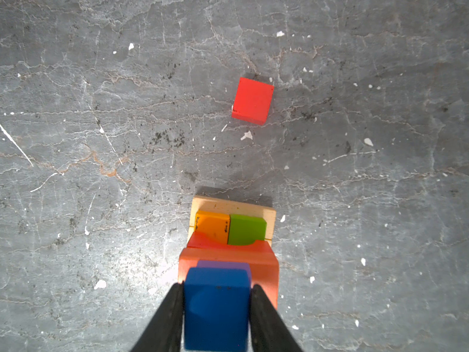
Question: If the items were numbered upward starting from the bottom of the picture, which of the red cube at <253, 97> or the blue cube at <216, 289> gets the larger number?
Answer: The red cube.

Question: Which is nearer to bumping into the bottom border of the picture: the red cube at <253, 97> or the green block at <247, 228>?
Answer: The green block.

